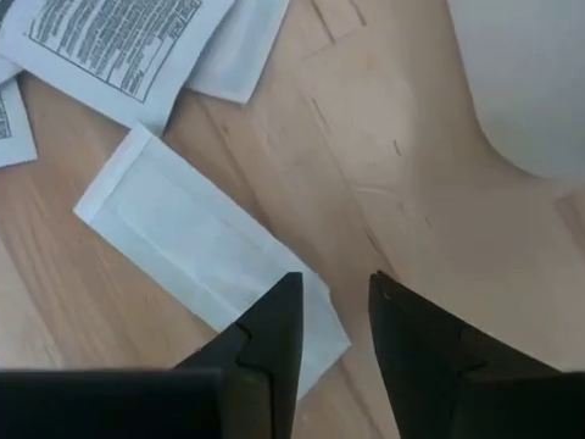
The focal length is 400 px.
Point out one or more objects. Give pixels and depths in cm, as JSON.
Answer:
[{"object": "plain white packet", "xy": [202, 249], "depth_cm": 11.8}]

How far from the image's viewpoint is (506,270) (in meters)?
0.110

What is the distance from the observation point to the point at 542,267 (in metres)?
0.108

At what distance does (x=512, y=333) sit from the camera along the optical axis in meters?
0.110

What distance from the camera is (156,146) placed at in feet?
0.389

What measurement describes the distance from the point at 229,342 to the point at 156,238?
60 millimetres

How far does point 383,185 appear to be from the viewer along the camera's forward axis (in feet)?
0.368

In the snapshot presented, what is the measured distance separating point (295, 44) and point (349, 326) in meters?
0.082

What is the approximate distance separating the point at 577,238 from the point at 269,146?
0.090 metres

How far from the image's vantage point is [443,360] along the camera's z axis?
0.208ft

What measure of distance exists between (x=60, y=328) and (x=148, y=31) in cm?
9.3

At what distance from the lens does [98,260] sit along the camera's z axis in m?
0.122

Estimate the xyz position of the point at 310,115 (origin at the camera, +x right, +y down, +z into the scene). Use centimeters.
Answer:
(0.5, -3.0, 11.4)

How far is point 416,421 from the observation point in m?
0.075

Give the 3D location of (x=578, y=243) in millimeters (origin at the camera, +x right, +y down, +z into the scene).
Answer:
(79, 7, 107)
